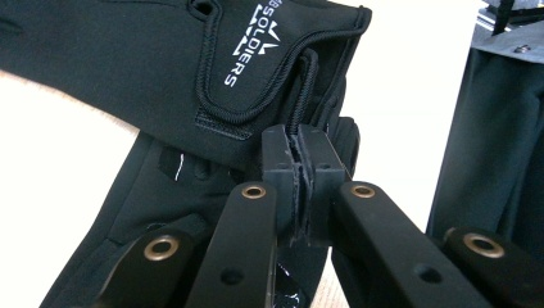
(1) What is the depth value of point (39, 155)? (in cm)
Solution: 12.3 cm.
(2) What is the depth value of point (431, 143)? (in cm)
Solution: 15.0 cm.
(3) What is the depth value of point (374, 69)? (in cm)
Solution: 15.4 cm.
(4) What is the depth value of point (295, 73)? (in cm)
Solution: 10.9 cm.
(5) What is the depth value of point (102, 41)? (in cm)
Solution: 12.9 cm.
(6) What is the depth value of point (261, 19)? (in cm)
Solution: 10.6 cm.
